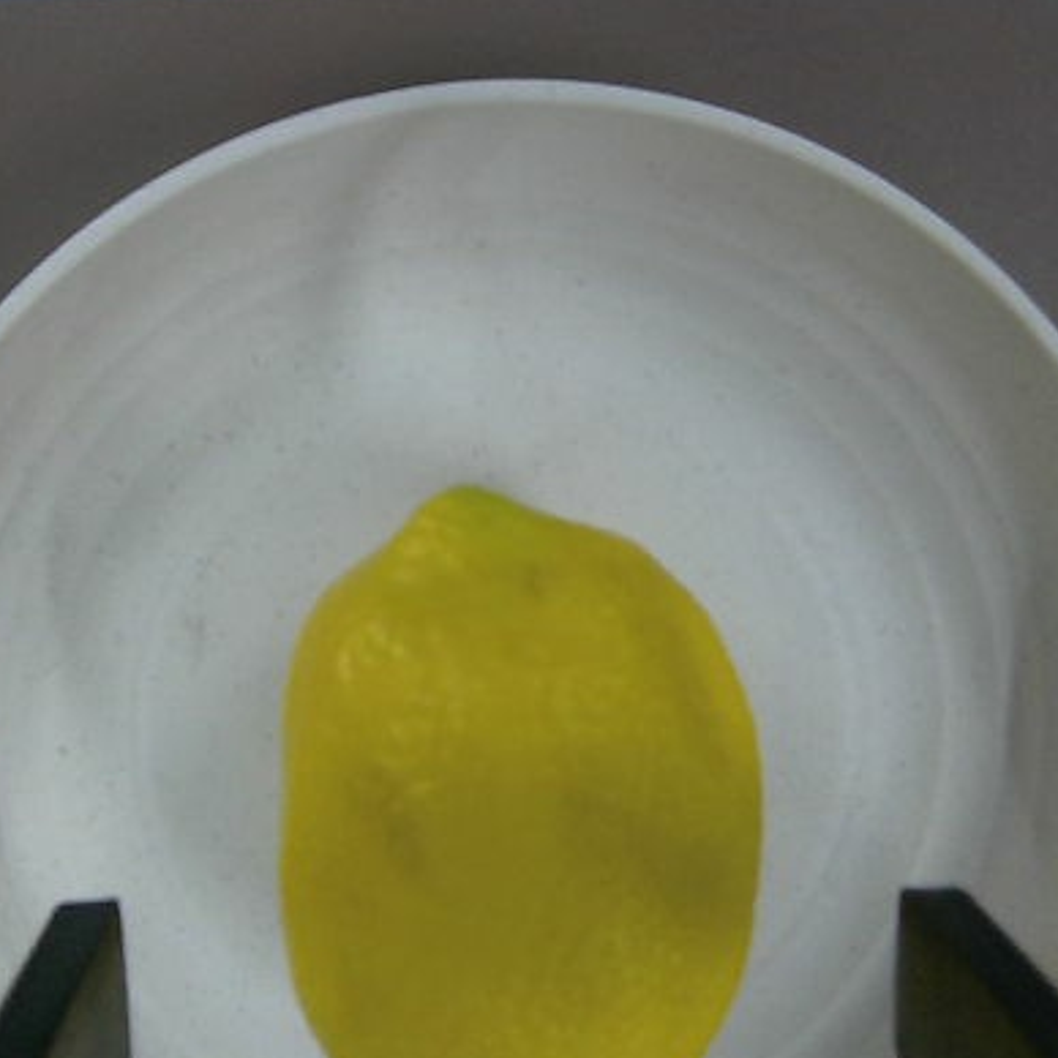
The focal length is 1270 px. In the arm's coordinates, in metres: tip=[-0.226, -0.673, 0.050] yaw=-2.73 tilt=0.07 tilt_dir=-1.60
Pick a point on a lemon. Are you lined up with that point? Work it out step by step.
Lemon: at (522, 764)
Going straight down, the gripper lands at: (502, 922)
Offset right in the image ≈ 0.002 m
Offset up in the image ≈ 0.024 m
Image right, in the arm's axes = (cos(yaw), sin(yaw)) = (cos(-2.73), sin(-2.73)) = (-0.916, -0.400)
Image up, in the arm's axes = (-sin(yaw), cos(yaw)) = (0.400, -0.916)
Move = offset right * image right + offset up * image up = 0.002 * (-0.916, -0.400) + 0.024 * (0.400, -0.916) = (0.008, -0.023) m
New position = tip + move = (-0.226, -0.673) + (0.008, -0.023) = (-0.218, -0.696) m
Distance to move = sqrt(0.008^2 + (-0.023)^2) = 0.024 m
Lined up (within 0.02 m)? 0.024 >= 0.02, so no
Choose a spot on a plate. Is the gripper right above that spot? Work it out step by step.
Plate: at (625, 309)
Going straight down, the gripper lands at: (502, 922)
Offset right in the image ≈ 0.025 m
Offset up in the image ≈ 0.079 m
Image right, in the arm's axes = (cos(yaw), sin(yaw)) = (cos(-2.73), sin(-2.73)) = (-0.916, -0.400)
Image up, in the arm's axes = (-sin(yaw), cos(yaw)) = (0.400, -0.916)
Move = offset right * image right + offset up * image up = 0.025 * (-0.916, -0.400) + 0.079 * (0.400, -0.916) = (0.009, -0.082) m
New position = tip + move = (-0.226, -0.673) + (0.009, -0.082) = (-0.217, -0.755) m
Distance to move = sqrt(0.009^2 + (-0.082)^2) = 0.082 m
Lined up (within 0.02 m)? 0.082 >= 0.02, so no
